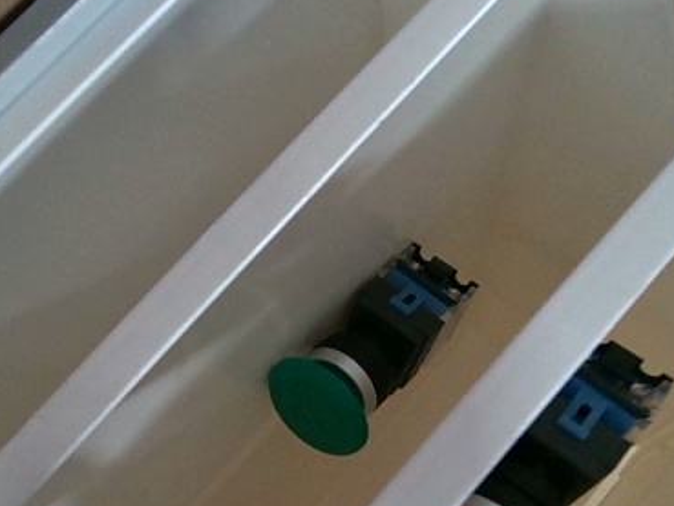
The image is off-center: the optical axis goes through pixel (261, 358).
Express the location of the green-capped button relative to the camera as a 3D vector in inches, with the axes being x forward, y left, z up.
=> (8.8, -0.8, -0.6)
